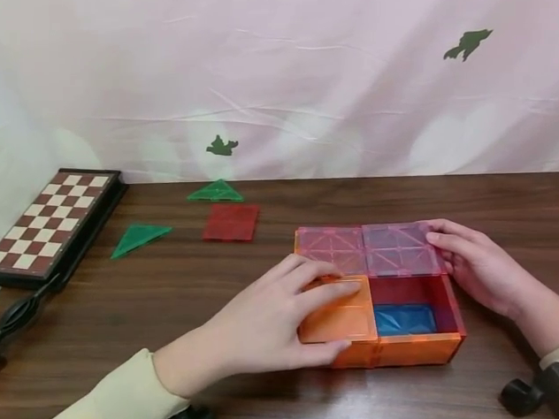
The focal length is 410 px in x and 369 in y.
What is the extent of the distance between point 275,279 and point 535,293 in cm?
26.0

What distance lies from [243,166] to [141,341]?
1.064ft

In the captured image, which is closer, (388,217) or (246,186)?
(388,217)

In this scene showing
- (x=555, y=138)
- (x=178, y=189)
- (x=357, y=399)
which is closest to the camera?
(x=357, y=399)

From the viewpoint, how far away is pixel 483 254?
43.0cm

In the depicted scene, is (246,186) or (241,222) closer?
(241,222)

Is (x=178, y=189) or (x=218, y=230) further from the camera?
(x=178, y=189)

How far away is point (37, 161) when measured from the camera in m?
0.66

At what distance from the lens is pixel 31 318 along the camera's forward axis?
52.4cm

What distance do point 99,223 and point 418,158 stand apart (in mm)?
505

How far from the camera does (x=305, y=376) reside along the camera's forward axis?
443 millimetres

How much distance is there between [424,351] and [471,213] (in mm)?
271

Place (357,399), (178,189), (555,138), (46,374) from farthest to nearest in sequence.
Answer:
1. (178,189)
2. (555,138)
3. (46,374)
4. (357,399)

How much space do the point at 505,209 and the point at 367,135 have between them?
22.4 centimetres

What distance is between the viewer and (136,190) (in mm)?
716

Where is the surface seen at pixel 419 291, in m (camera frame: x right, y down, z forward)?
(0.168, 0.110, 0.492)

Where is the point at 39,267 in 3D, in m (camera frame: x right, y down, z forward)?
(-0.329, 0.089, 0.549)

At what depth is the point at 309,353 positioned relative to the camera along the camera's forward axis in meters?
0.35

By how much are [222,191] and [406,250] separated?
0.32m

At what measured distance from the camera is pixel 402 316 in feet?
1.58

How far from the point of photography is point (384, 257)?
1.495 ft

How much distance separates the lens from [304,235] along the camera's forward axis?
48.4 centimetres

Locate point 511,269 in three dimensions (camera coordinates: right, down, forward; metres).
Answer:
(0.234, 0.068, 0.416)
